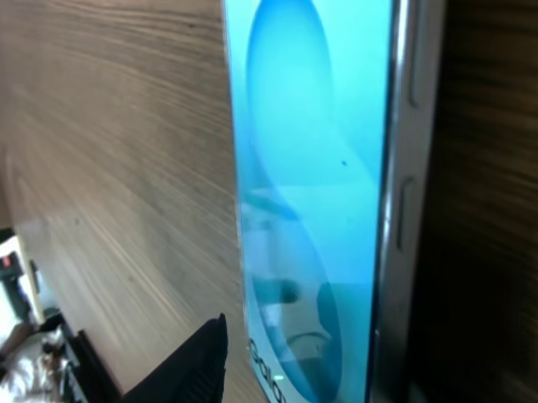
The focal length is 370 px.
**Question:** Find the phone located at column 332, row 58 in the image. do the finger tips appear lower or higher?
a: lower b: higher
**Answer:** a

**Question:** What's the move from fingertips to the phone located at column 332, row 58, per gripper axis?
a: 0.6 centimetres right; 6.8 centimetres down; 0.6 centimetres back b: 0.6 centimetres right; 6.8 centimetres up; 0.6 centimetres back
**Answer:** b

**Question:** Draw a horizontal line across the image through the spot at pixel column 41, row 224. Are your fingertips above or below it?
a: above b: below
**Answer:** b

